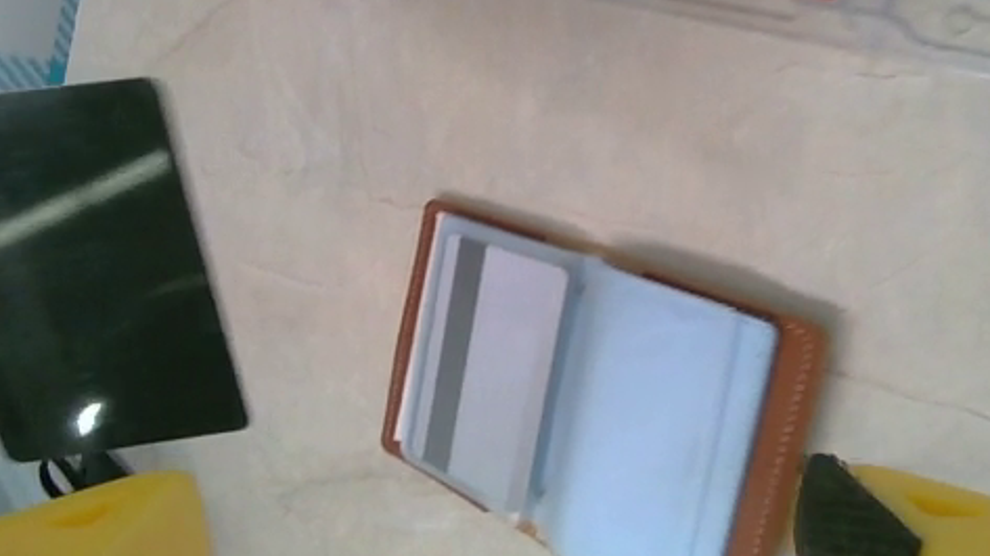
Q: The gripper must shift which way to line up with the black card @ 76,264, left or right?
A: left
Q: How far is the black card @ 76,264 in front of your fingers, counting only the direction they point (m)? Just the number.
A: 0.07
